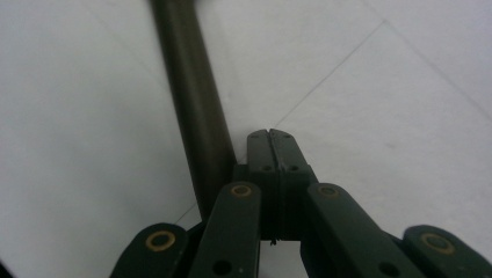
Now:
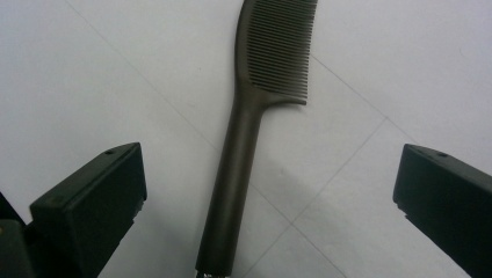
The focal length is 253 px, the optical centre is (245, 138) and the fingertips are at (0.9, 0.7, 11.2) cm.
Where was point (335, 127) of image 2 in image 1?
[309, 34]
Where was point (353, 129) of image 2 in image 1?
[334, 37]
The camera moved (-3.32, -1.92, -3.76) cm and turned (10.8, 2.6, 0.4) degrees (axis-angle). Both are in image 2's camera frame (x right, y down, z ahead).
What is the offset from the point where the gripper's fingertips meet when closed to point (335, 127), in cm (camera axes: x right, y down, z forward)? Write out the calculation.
Match in image 1: (309, 34)
Lens distortion: small
Without the rotation = (309, 34) rotated by (-10.8, -2.6, -0.4) degrees = (293, 87)
Disparity in x = 293 - 335 = -42 px
Pixels from centre = 293 - 245 = 48 px
Depth = (focal length × move right - pixels from centre × move ahead) / disparity = (253 × (-3.32) - 48 × (-3.76)) / (-42) = (-839.96 - (-180.48)) / (-42) = -659.48 / (-42) = 15.7 cm
Right of the camera = (x - centre x) × depth / focal length = (335 - 245) × 15.7 / 253 = 5.6 cm
Down from the camera = (y - centre y) × depth / focal length = (127 - 138) × 15.7 / 253 = -0.7 cm
From the fingertips = (right, down, depth) - fingertips = (5.6, -0.7, 15.7) - (0.9, 0.7, 11.2) = (4.7, -1.4, 4.5) cm
If I closed now, would that point be between the fingertips? no
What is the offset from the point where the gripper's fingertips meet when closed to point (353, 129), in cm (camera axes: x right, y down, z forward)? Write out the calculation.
Match in image 1: (334, 37)
Lens distortion: small
Without the rotation = (334, 37) rotated by (-10.8, -2.6, -0.4) degrees = (316, 89)
Disparity in y = 89 - 129 = -40 px
Pixels from centre = 89 - 138 = -49 px
Depth = (focal length × move down - pixels from centre × move ahead) / disparity = (253 × (-1.92) - (-49) × (-3.76)) / (-40) = (-485.76 - 184.24) / (-40) = -670 / (-40) = 16.8 cm
Right of the camera = (x - centre x) × depth / focal length = (353 - 245) × 16.8 / 253 = 7.2 cm
Down from the camera = (y - centre y) × depth / focal length = (129 - 138) × 16.8 / 253 = -0.6 cm
From the fingertips = (right, down, depth) - fingertips = (7.2, -0.6, 16.8) - (0.9, 0.7, 11.2) = (6.3, -1.3, 5.6) cm
If I closed now, would that point be between the fingertips? no
